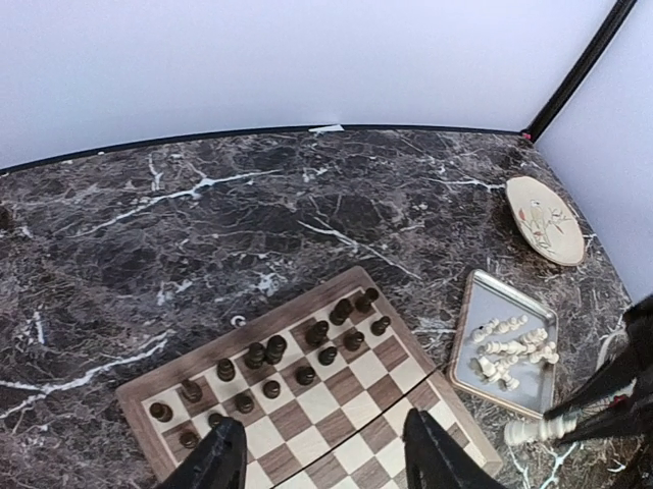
**How far is the tray near (491, 297) laterally from where the fingertips are?**
23.5cm right

**How far is the white chessman near (543, 430) laterally from where the fingertips are?**
15.1cm right

**After going 20cm forward, am I still short of the tray near (491, 297)? Write 1 for yes and 0 for no.**
1

**In gripper-forward terms, how far away is the white chessman near (543, 430) from the tips?**
5.3cm

